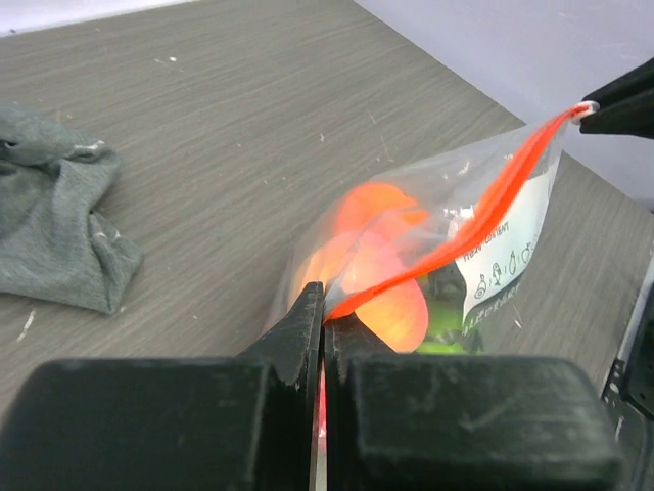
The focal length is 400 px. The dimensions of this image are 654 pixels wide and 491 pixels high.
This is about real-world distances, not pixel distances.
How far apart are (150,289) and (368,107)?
370mm

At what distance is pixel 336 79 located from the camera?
1.843ft

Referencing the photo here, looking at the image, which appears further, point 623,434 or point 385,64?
point 385,64

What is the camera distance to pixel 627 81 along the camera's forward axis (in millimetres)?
233

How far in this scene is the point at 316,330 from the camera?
0.328 feet

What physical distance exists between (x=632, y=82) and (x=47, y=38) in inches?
22.22

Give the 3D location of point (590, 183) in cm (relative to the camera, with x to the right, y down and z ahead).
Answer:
(38.6, -9.3, 58.3)

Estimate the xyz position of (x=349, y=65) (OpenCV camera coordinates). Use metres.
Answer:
(0.034, -0.268, 0.590)

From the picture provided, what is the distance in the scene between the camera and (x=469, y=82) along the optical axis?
2.284ft

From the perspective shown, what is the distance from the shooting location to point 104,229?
0.33 m

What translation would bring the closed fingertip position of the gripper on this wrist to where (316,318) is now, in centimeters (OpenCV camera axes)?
(-0.1, 0.2, -4.3)

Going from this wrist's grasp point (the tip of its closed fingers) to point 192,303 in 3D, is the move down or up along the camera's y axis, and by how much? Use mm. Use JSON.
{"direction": "down", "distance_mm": 28}

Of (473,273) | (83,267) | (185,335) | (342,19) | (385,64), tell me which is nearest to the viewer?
(473,273)

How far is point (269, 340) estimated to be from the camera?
0.09m

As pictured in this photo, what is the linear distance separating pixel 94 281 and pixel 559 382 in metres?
0.30

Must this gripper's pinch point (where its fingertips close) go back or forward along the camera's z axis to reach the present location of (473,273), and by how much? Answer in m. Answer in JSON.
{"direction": "forward", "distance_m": 0.053}

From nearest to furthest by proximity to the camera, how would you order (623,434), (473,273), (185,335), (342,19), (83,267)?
(473,273), (83,267), (185,335), (623,434), (342,19)

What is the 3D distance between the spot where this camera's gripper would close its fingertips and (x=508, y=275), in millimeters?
129

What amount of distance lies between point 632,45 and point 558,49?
91mm

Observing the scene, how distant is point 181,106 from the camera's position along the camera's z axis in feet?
1.47

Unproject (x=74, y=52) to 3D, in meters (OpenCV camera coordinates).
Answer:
(-0.289, -0.222, 0.452)

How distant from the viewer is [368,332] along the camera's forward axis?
0.317 feet

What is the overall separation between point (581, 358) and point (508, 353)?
7.6 cm

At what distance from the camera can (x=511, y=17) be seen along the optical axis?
24.30 inches

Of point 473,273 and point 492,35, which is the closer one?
point 473,273

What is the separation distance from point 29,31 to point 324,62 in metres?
0.36

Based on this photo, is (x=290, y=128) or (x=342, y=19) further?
(x=342, y=19)
